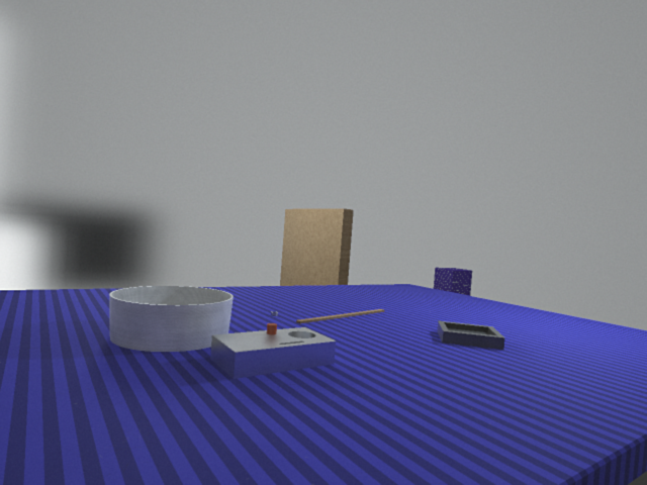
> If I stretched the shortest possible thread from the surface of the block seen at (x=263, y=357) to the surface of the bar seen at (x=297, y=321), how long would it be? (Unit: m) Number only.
0.122
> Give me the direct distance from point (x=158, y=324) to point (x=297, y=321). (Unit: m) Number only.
0.223
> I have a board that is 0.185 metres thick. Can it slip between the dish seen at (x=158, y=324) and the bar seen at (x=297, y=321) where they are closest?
Nope.
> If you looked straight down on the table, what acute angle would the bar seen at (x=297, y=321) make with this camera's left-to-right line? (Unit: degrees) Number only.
45
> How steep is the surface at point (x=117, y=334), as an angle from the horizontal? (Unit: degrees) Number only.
86
